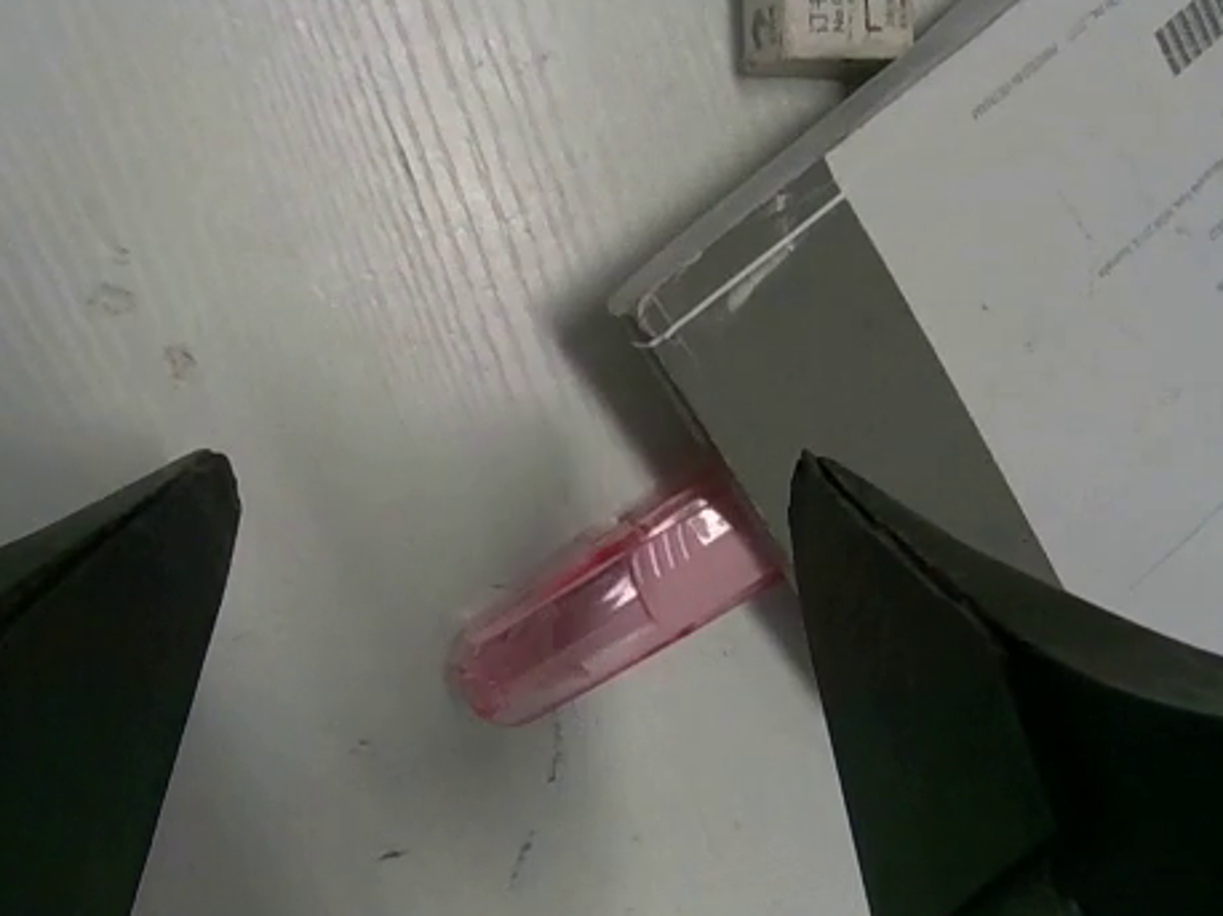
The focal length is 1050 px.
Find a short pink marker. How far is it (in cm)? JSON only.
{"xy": [607, 607], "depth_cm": 19.6}
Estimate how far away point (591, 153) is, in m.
0.199
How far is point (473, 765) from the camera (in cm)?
20.0
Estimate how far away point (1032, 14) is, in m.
0.193
